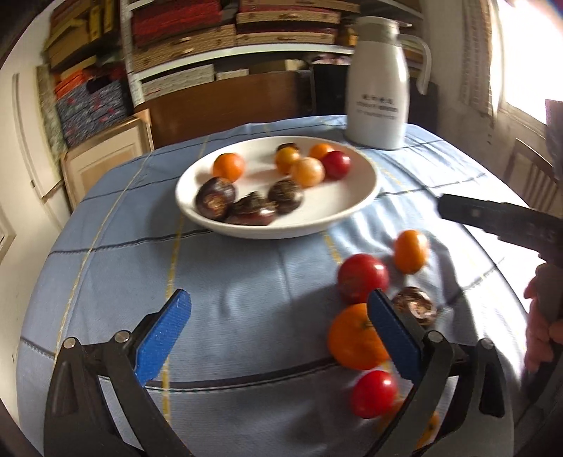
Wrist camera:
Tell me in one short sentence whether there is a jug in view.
Yes, there is a white jug at the back of the table.

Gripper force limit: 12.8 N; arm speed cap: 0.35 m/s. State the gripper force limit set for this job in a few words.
12.8 N

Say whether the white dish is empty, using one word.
No

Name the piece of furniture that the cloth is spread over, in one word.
Table

How far into the scene is point <194, 82>, counting from the camera, in mm? Use a full sentence.
From the viewpoint of this photo, point <194, 82> is 864 mm away.

